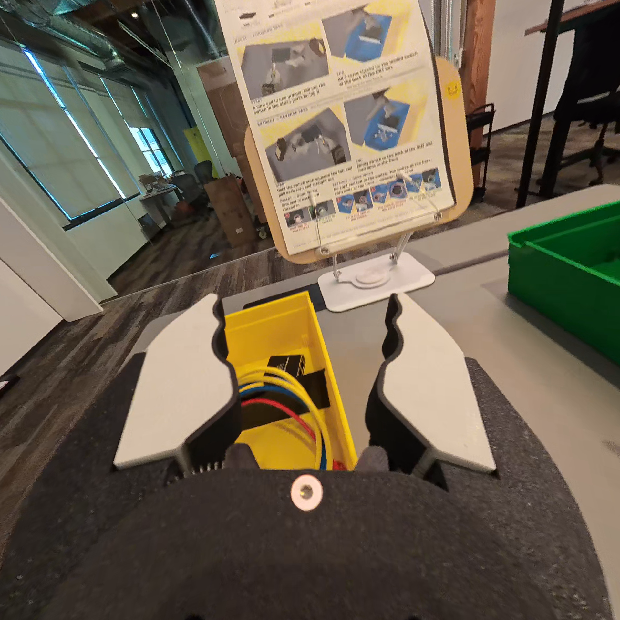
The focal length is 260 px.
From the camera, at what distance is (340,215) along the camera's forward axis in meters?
0.43

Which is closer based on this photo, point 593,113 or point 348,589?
point 348,589

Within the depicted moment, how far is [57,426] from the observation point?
5.123 ft

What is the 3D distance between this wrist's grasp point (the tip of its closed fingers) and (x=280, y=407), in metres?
0.20

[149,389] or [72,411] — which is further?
[72,411]

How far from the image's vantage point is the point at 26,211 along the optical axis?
2.49 m

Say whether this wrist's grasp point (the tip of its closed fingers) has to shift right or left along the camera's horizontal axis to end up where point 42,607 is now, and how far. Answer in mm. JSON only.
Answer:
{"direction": "left", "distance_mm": 39}

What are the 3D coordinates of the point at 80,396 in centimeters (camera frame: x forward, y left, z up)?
(173.2, 153.0, -57.7)

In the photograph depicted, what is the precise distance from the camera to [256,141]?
399 millimetres

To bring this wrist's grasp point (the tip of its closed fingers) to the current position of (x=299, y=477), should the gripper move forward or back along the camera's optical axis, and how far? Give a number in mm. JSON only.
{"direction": "back", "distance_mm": 92}

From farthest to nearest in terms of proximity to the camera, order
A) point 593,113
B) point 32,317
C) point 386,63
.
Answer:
point 32,317 → point 593,113 → point 386,63

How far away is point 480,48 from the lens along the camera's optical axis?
84.58 inches

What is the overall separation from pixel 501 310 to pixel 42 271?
3602mm

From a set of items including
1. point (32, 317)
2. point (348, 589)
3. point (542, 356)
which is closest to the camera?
point (348, 589)

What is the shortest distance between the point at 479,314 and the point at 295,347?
0.31 metres

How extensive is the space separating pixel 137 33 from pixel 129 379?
6763mm

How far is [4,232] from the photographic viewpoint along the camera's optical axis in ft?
7.54

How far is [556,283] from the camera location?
34.4 centimetres

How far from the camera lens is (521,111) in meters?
4.23

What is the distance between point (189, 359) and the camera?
8.4 cm

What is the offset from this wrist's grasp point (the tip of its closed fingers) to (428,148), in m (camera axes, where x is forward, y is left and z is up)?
(0.267, -0.188, 0.247)

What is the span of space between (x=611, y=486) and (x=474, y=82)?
10.430 ft

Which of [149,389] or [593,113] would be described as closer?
[149,389]

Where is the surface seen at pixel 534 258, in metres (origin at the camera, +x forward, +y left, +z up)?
(0.364, -0.314, 0.072)

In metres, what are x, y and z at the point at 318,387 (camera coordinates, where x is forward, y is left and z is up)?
(0.326, -0.011, -0.097)

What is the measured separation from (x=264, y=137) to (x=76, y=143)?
17.642ft

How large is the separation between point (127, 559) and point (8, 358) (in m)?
3.40
